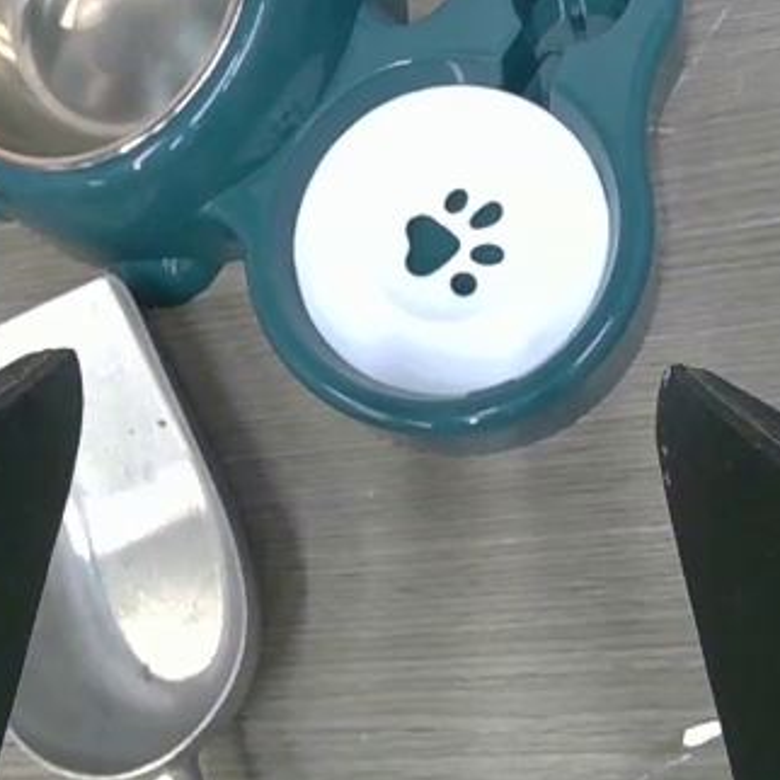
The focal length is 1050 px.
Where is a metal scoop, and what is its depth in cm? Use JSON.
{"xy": [141, 655], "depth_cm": 31.5}
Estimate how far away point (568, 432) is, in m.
0.300
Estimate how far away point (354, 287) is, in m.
0.303
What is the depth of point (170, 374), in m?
0.328
